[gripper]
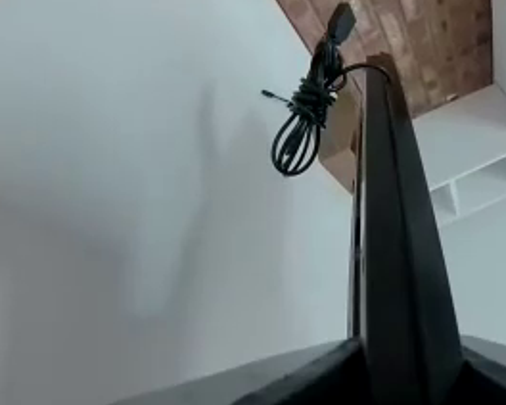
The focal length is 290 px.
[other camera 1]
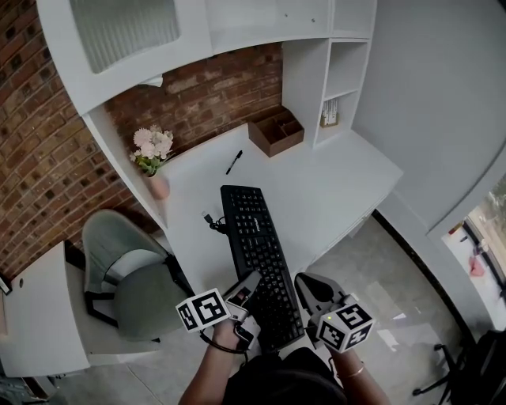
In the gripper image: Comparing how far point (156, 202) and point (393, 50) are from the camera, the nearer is point (156, 202).
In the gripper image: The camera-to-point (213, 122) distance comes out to 406 millimeters.
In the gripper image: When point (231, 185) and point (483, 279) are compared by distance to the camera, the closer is point (231, 185).
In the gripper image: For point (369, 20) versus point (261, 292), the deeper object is point (369, 20).
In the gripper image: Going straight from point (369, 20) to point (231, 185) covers 510 millimeters.
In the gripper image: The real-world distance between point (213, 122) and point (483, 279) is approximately 1096 millimeters.
